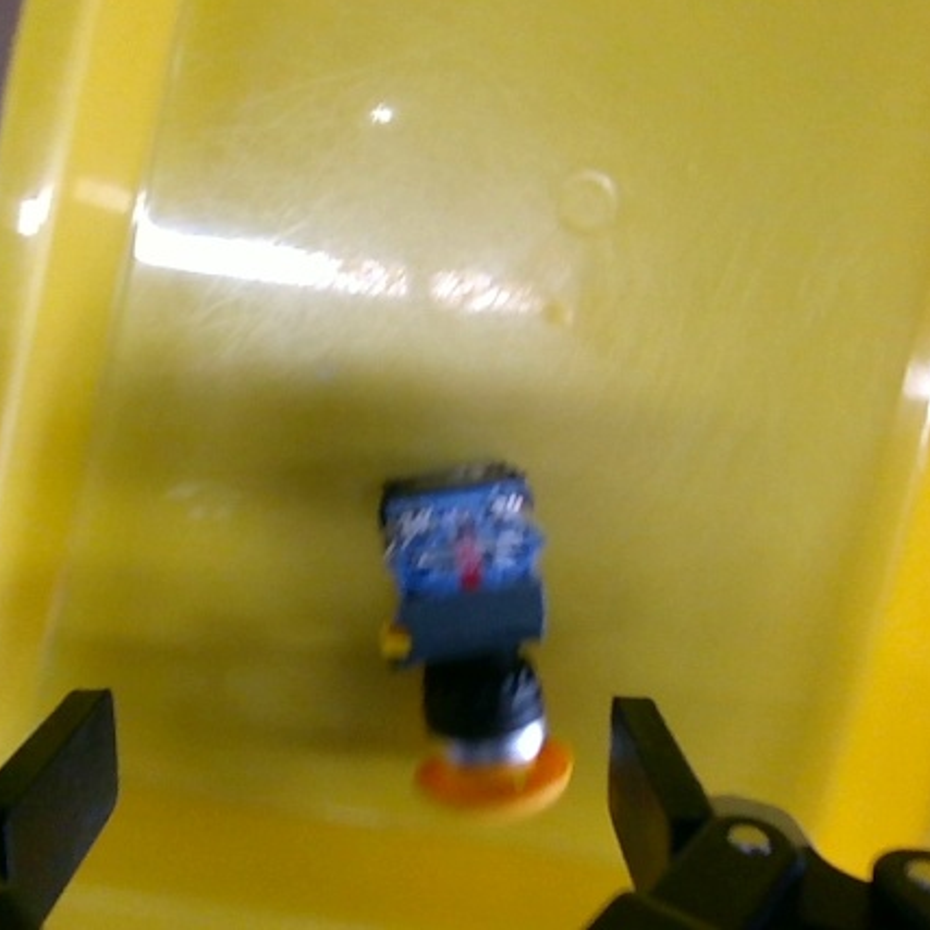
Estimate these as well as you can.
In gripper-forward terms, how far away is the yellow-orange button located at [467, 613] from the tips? 0.031 m
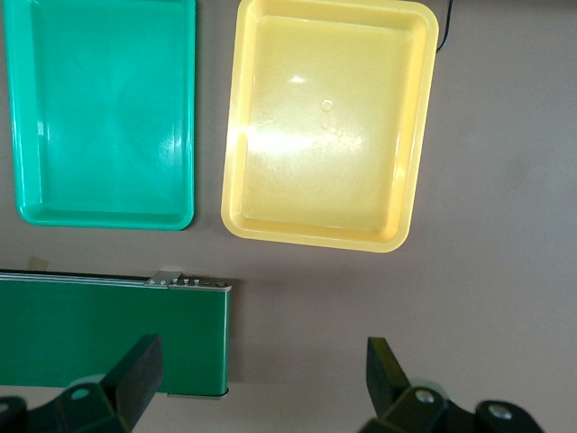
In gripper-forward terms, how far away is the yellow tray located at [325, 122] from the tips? 0.352 m
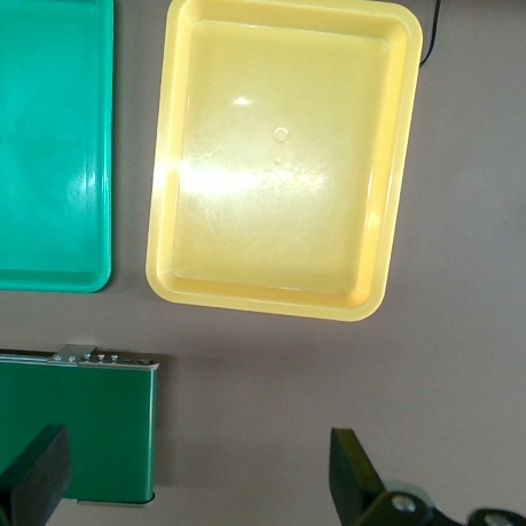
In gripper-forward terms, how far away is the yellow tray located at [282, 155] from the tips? 0.351 m
